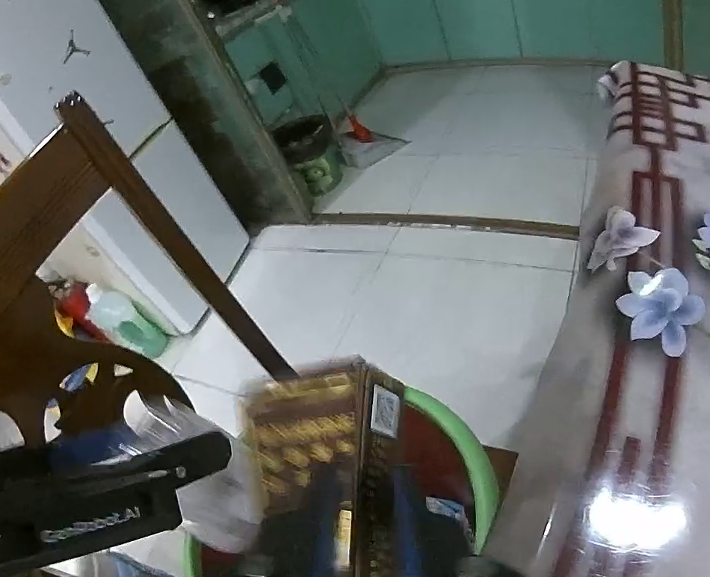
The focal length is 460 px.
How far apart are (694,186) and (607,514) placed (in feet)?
0.881

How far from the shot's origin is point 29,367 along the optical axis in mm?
329

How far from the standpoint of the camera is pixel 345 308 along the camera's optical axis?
136.7 cm

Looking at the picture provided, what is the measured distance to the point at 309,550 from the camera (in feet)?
0.265

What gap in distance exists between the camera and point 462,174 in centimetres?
163.3

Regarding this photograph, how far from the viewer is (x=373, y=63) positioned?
8.043 feet

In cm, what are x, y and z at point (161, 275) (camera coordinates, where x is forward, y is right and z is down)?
(142.9, -63.3, -5.8)

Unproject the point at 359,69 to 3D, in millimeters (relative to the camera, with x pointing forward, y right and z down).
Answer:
(2345, 24, -1213)

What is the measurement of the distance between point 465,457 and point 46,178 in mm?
403

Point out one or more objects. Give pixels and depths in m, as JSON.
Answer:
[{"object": "blurred brown-and-gold box", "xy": [305, 439], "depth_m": 0.120}]

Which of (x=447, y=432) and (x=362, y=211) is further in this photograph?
(x=362, y=211)

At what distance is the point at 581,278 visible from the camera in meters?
0.295

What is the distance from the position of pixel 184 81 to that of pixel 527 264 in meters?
1.254

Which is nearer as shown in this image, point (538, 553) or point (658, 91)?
point (538, 553)

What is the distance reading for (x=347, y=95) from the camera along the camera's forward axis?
2.275m

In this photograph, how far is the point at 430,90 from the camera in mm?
2233

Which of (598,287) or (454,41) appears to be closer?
(598,287)

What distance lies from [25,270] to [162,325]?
1260 mm
